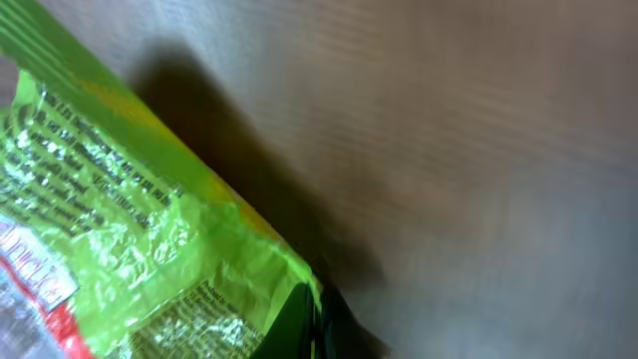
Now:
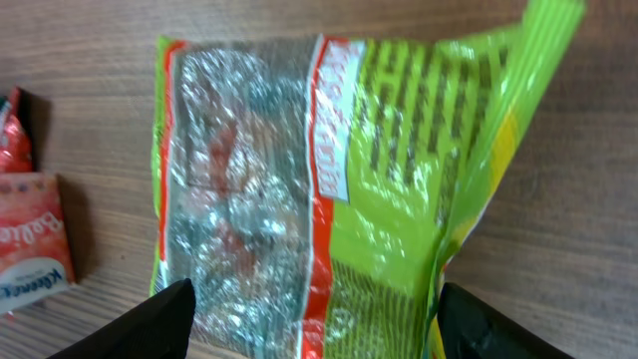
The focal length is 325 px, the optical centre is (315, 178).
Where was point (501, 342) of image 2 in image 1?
on the gripper
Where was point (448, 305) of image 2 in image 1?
on the gripper
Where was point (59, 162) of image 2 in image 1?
out of view
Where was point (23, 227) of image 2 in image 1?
out of view
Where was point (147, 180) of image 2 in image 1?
out of view
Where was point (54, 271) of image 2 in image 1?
out of view
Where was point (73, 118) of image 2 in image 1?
out of view
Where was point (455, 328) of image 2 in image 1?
on the gripper
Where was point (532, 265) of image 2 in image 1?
out of view
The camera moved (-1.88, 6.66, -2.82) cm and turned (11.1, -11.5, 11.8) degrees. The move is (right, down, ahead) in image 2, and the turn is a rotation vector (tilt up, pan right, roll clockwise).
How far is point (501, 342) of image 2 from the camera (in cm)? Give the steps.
Match in image 1: it moves with the camera, so can't triangulate
Depth by eye ≈ 6.3 cm
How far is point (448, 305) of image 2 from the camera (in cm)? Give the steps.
Match in image 1: it moves with the camera, so can't triangulate
Depth by eye ≈ 8.8 cm
